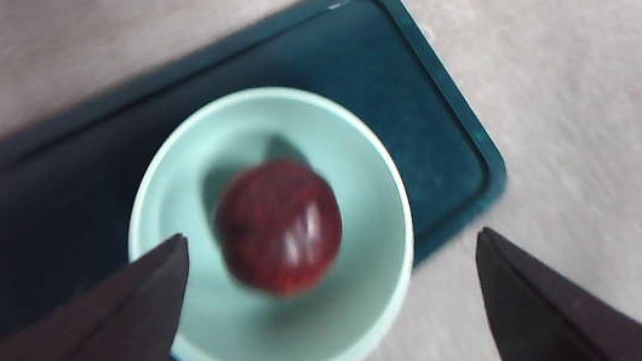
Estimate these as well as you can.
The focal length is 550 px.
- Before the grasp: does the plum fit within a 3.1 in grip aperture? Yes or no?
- Yes
